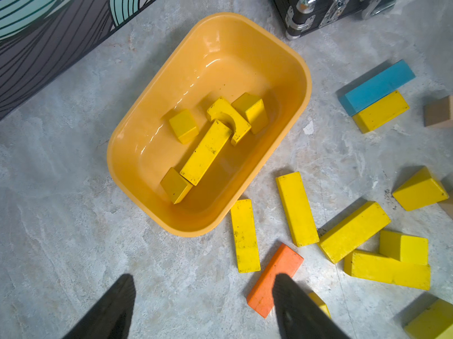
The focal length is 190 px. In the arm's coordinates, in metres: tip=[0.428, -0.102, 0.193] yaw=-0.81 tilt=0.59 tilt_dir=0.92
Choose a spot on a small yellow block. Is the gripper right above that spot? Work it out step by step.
Small yellow block: pixel (247, 252)
Spot straight below the gripper: (217, 223)
Gap right in the picture ≈ 0.039 m
Gap up in the picture ≈ -0.033 m
Picture right, in the arm's axes = (cos(yaw), sin(yaw)) = (cos(-0.81), sin(-0.81)) = (0.689, -0.724)
Picture up, in the arm's axes = (-sin(yaw), cos(yaw)) = (0.724, 0.689)
Move = gap right * picture right + gap up * picture up = 0.039 * (0.689, -0.724) + (-0.033) * (0.724, 0.689) = (0.003, -0.051) m
New position = tip + move = (0.428, -0.102) + (0.003, -0.051) = (0.431, -0.153) m
Distance to move = sqrt(0.003^2 + (-0.051)^2) = 0.051 m
Lined up (within 0.02 m)? 0.051 >= 0.02, so no
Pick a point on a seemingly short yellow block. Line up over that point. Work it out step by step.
Seemingly short yellow block: pixel (218, 133)
Spot straight below the gripper: (217, 223)
Gap right in the picture ≈ 0.005 m
Gap up in the picture ≈ 0.118 m
Picture right, in the arm's axes = (cos(yaw), sin(yaw)) = (cos(-0.81), sin(-0.81)) = (0.689, -0.724)
Picture up, in the arm's axes = (-sin(yaw), cos(yaw)) = (0.724, 0.689)
Move = gap right * picture right + gap up * picture up = 0.005 * (0.689, -0.724) + 0.118 * (0.724, 0.689) = (0.089, 0.078) m
New position = tip + move = (0.428, -0.102) + (0.089, 0.078) = (0.517, -0.024) m
Distance to move = sqrt(0.089^2 + 0.078^2) = 0.118 m
Already lined up (within 0.02 m)? 0.118 >= 0.02, so no
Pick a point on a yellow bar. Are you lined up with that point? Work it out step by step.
Yellow bar: pixel (392, 105)
Spot straight below the gripper: (217, 223)
Gap right in the picture ≈ 0.237 m
Gap up in the picture ≈ 0.149 m
Picture right, in the arm's axes = (cos(yaw), sin(yaw)) = (cos(-0.81), sin(-0.81)) = (0.689, -0.724)
Picture up, in the arm's axes = (-sin(yaw), cos(yaw)) = (0.724, 0.689)
Move = gap right * picture right + gap up * picture up = 0.237 * (0.689, -0.724) + 0.149 * (0.724, 0.689) = (0.271, -0.069) m
New position = tip + move = (0.428, -0.102) + (0.271, -0.069) = (0.699, -0.171) m
Distance to move = sqrt(0.271^2 + (-0.069)^2) = 0.280 m
Lined up (within 0.02 m)? 0.280 >= 0.02, so no
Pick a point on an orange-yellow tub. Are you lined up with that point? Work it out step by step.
Orange-yellow tub: pixel (230, 59)
Spot straight below the gripper: (217, 223)
Gap right in the picture ≈ 0.023 m
Gap up in the picture ≈ 0.230 m
Picture right, in the arm's axes = (cos(yaw), sin(yaw)) = (cos(-0.81), sin(-0.81)) = (0.689, -0.724)
Picture up, in the arm's axes = (-sin(yaw), cos(yaw)) = (0.724, 0.689)
Move = gap right * picture right + gap up * picture up = 0.023 * (0.689, -0.724) + 0.230 * (0.724, 0.689) = (0.182, 0.142) m
New position = tip + move = (0.428, -0.102) + (0.182, 0.142) = (0.610, 0.040) m
Distance to move = sqrt(0.182^2 + 0.142^2) = 0.231 m
Lined up (within 0.02 m)? 0.231 >= 0.02, so no
